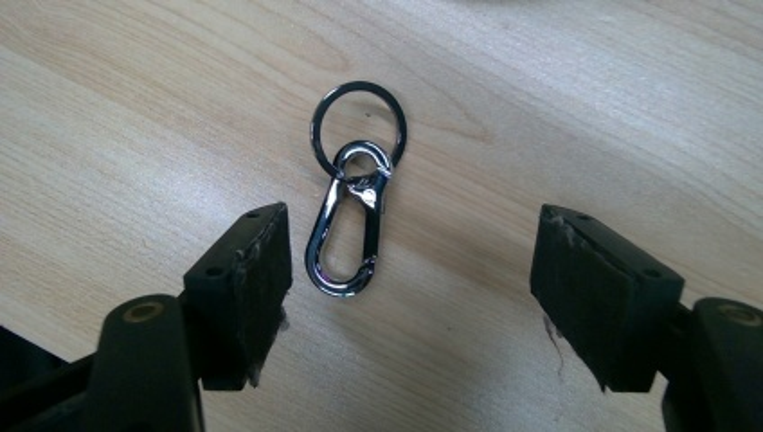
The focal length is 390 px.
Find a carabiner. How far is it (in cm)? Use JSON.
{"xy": [364, 188], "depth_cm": 12.0}
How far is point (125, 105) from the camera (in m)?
0.133
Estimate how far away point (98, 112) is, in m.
0.134
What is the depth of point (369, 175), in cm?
12.1
